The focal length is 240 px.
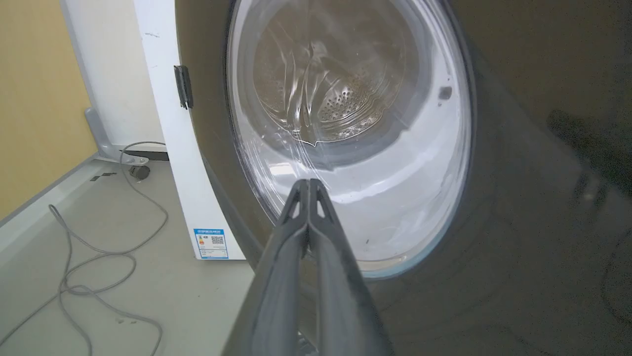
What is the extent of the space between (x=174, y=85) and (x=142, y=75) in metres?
0.657

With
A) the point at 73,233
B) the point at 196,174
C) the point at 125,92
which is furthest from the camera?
the point at 125,92

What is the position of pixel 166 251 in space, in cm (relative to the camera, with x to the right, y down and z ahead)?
(-41.6, 22.7, 67.8)

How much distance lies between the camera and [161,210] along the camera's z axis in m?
0.814

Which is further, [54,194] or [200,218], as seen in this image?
[54,194]

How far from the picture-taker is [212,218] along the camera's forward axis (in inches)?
21.70

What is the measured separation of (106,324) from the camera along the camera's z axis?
1.659ft

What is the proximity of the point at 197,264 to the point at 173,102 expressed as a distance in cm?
45.0

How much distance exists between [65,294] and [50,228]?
29.8 centimetres

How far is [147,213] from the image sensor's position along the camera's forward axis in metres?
0.794

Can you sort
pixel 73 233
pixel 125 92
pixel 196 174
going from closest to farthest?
pixel 196 174, pixel 73 233, pixel 125 92

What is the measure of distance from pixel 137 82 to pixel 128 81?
32 millimetres

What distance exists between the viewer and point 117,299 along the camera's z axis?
554mm

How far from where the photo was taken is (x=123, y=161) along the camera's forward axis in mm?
964

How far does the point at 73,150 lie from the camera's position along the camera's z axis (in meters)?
0.832

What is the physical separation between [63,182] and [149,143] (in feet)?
1.033

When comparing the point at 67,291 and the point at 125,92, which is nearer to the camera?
the point at 67,291

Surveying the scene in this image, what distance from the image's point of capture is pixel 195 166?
47.6 centimetres

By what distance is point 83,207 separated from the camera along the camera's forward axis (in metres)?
0.798

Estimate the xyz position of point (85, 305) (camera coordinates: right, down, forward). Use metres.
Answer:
(-0.530, 0.312, 0.533)

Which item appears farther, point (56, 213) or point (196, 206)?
point (56, 213)

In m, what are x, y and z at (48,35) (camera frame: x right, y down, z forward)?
(-0.812, -0.421, 0.683)

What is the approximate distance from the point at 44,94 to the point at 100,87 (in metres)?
0.190
